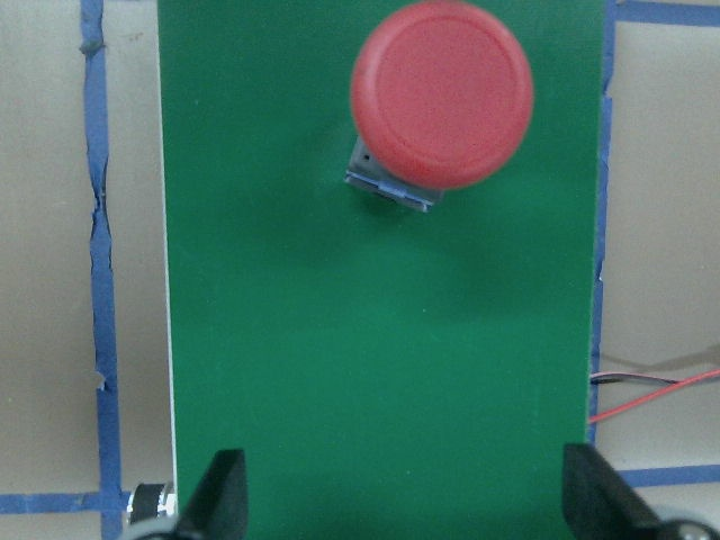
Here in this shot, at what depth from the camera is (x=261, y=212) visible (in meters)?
0.175

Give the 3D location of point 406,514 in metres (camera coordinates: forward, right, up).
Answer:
(0.190, 0.016, -0.089)

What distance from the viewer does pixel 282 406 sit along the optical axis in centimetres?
18.2

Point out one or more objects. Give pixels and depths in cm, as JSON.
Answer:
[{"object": "red button", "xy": [441, 95], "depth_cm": 12.6}]

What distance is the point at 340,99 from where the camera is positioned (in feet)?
0.572

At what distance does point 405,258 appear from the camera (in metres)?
0.181

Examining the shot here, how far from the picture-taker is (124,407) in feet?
0.820

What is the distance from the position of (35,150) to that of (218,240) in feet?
0.412

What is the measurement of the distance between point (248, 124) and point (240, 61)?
0.020m

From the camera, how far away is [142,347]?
0.248m

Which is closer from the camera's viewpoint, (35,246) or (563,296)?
(563,296)

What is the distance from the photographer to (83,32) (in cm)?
23.3

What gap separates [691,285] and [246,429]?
232 millimetres

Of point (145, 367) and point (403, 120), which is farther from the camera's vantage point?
point (145, 367)

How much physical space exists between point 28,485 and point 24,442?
21 millimetres

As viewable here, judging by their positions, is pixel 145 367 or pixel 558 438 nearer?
pixel 558 438

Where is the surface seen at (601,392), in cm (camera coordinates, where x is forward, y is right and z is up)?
(27.0, 12.3, -6.3)

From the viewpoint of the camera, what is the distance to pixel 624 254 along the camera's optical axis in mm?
265
